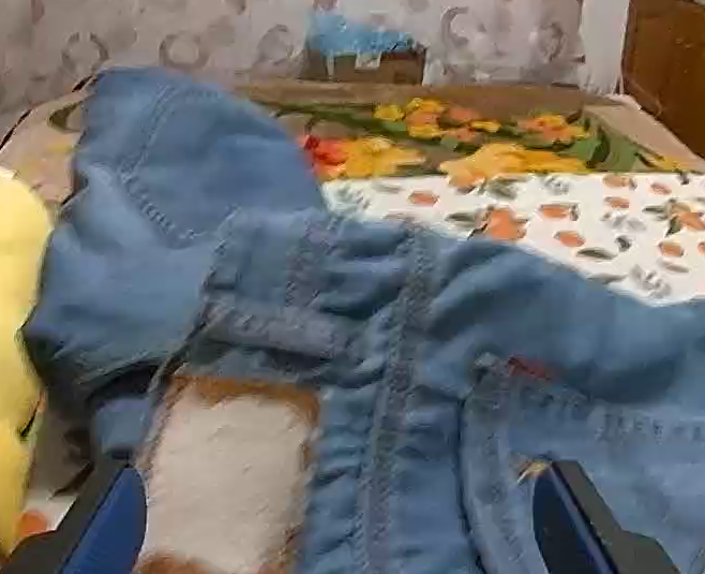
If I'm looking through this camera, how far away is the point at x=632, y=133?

roughly 1404 mm

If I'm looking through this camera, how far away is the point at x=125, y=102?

roughly 379 mm

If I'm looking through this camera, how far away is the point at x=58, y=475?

roughly 254 mm

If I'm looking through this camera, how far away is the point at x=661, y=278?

roughly 393 mm

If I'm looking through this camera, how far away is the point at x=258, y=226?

roughly 228 mm

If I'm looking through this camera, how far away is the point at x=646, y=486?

roughly 225 mm

